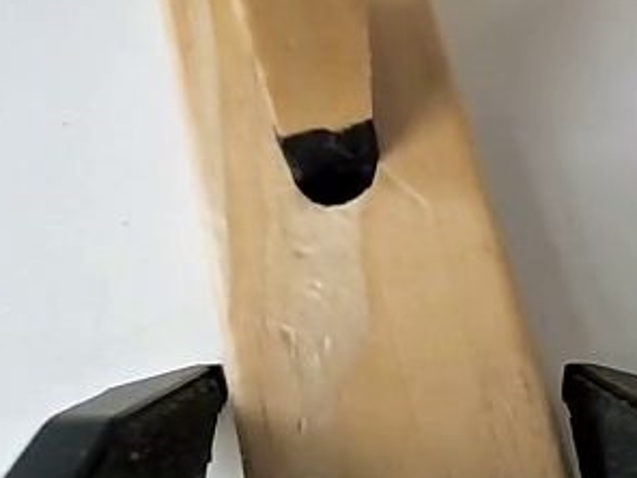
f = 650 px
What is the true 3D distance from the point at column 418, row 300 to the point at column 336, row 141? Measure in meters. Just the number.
0.025
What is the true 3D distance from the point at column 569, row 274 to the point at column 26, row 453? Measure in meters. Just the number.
0.084
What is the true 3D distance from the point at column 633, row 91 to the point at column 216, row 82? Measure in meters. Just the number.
0.074
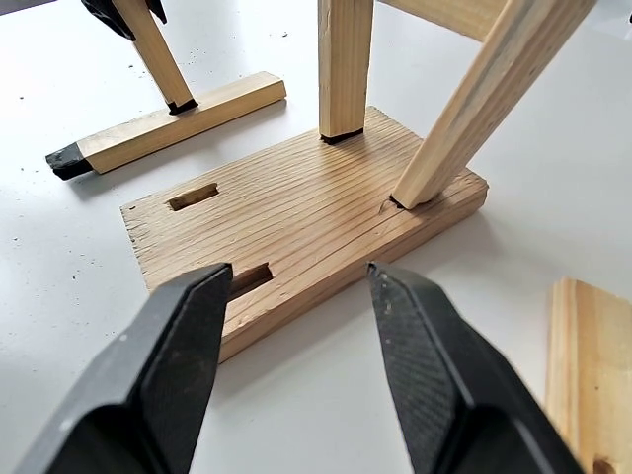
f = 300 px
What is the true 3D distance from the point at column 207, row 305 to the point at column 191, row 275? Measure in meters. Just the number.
0.011
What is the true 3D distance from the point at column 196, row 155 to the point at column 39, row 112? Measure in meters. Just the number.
0.214
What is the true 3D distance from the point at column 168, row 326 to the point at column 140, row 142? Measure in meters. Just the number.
0.264
